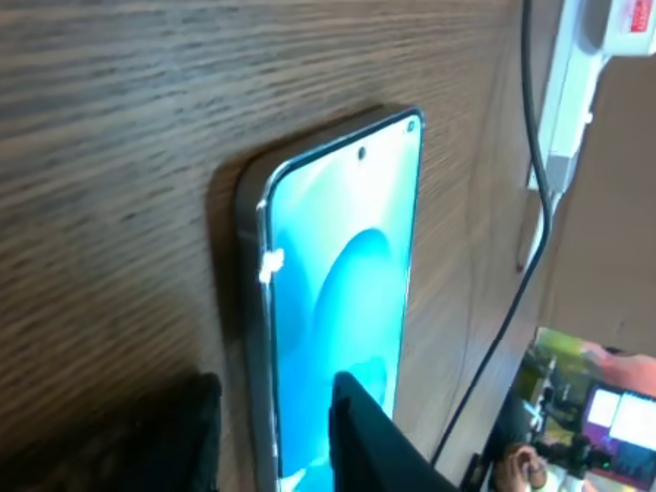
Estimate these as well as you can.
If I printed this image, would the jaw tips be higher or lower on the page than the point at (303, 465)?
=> higher
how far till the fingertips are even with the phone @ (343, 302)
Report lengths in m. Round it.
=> 0.03 m
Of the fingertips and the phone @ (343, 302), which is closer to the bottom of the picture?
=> the fingertips
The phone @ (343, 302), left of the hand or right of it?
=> right
